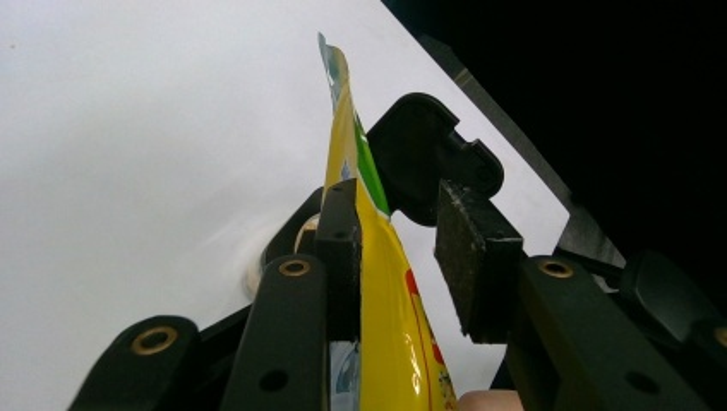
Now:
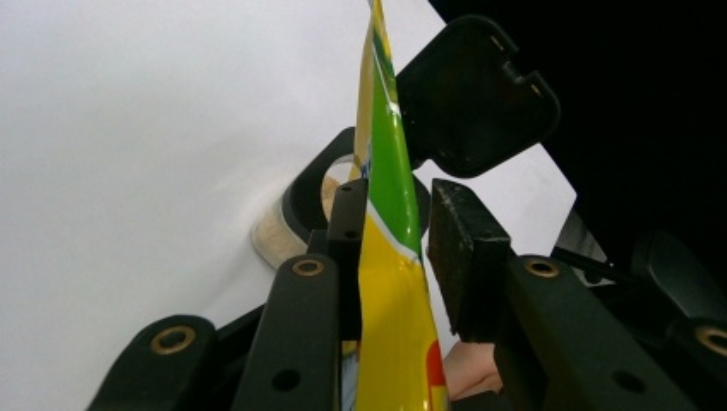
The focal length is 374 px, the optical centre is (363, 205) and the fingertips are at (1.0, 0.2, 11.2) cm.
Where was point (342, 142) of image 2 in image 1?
[314, 201]
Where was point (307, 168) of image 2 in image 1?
[289, 221]
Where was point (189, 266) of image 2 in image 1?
[187, 313]
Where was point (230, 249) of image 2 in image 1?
[224, 295]
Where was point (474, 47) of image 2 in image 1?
[422, 118]
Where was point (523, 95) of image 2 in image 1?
[470, 159]
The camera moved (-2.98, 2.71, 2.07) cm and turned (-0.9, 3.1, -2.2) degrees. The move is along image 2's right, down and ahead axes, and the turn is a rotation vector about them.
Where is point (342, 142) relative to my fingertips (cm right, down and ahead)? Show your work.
Match in image 1: (314, 201)
Lens distortion: small
Without the rotation = (314, 201) rotated by (0.9, -3.1, 2.2) degrees = (294, 193)
Disparity in y = 193 - 142 = 51 px
Pixels from centre = 193 - 205 = -12 px
Depth = (focal length * move down - pixels from centre * move ahead) / disparity = (374 * 2.71 - (-12) * 2.07) / 51 = (1013.54 - (-24.84)) / 51 = 1038.38 / 51 = 20.4 cm
Right of the camera = (x - centre x) * depth / focal length = (342 - 363) * 20.4 / 374 = -1.1 cm
Down from the camera = (y - centre y) * depth / focal length = (142 - 205) * 20.4 / 374 = -3.4 cm
Offset = (right, down, depth) - fingertips = (-1.1, -3.4, 20.4) - (1.0, 0.2, 11.2) = (-2.1, -3.6, 9.2) cm
If I closed now, would that point be between the fingertips? no
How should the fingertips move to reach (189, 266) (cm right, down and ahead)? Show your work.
Match in image 1: (187, 313)
Lens distortion: small
Without the rotation = (187, 313) rotated by (0.9, -3.1, 2.2) degrees = (158, 302)
Disparity in y = 302 - 266 = 36 px
Pixels from centre = 302 - 205 = 97 px
Depth = (focal length * move down - pixels from centre * move ahead) / disparity = (374 * 2.71 - 97 * 2.07) / 36 = (1013.54 - 200.79) / 36 = 812.75 / 36 = 22.6 cm
Right of the camera = (x - centre x) * depth / focal length = (189 - 363) * 22.6 / 374 = -10.5 cm
Down from the camera = (y - centre y) * depth / focal length = (266 - 205) * 22.6 / 374 = 3.7 cm
Offset = (right, down, depth) - fingertips = (-10.5, 3.7, 22.6) - (1.0, 0.2, 11.2) = (-11.5, 3.5, 11.4) cm
If I closed now, would that point be between the fingertips? no
